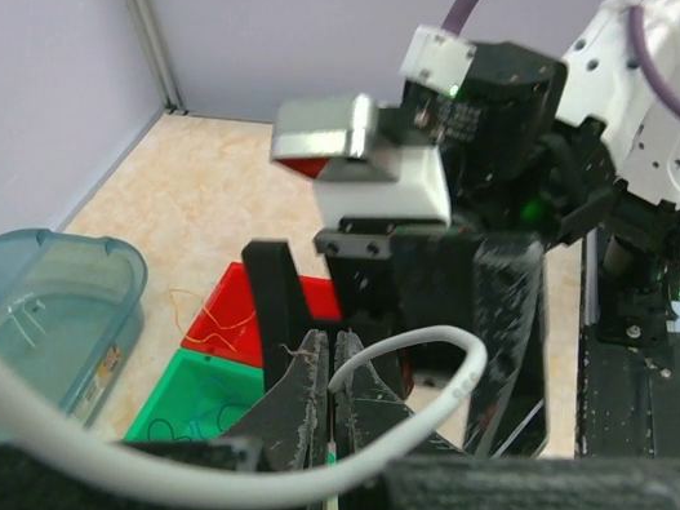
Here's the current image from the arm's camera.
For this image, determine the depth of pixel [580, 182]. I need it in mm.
Approximately 308 mm.
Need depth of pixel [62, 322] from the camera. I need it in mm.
Approximately 686 mm.
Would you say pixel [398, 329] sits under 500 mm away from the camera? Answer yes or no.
Yes.
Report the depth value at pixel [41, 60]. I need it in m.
Approximately 0.762 m.
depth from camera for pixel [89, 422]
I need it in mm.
Approximately 574 mm.
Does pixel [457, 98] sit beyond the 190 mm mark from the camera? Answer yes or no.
Yes.
